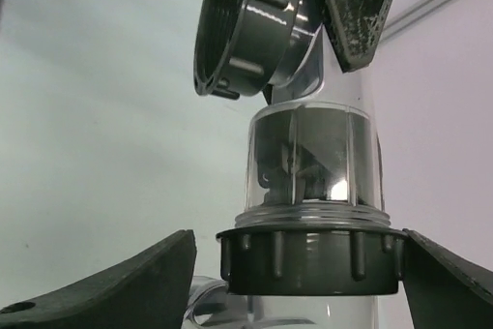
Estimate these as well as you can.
[request] Relative to the gripper, how far over to the left or right is the grey threaded collar near (250, 26), in metres? Format: JSON Use signs: + is right.
[reply] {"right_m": -0.014}
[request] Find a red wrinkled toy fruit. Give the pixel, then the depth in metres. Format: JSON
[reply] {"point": null, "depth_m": null}
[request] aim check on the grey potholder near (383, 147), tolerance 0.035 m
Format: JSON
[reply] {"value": null}
